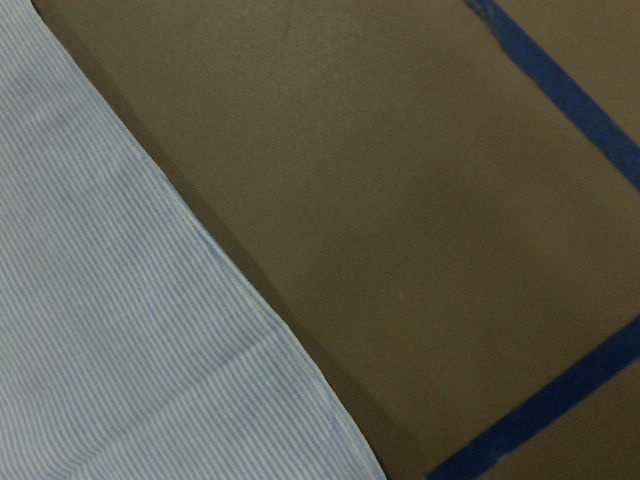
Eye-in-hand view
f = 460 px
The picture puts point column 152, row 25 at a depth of 7.6 in.
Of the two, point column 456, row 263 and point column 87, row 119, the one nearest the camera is point column 456, row 263.
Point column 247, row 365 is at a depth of 6.6 in.
